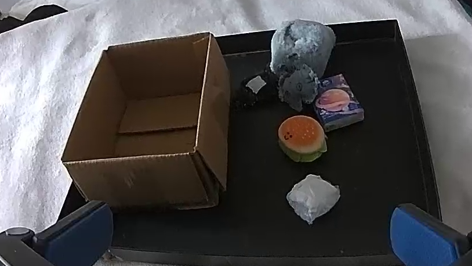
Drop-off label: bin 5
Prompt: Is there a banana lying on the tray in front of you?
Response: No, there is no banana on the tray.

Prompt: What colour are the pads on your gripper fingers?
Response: Dark blue

Prompt: need width of the burger-shaped squishy toy located at (x=301, y=138)
Measure in metres.
Response: approx. 0.053 m

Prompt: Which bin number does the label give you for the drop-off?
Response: The label gives bin 5 for the drop-off.

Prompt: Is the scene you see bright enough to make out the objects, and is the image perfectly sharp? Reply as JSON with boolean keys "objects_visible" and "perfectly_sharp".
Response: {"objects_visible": true, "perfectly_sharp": false}

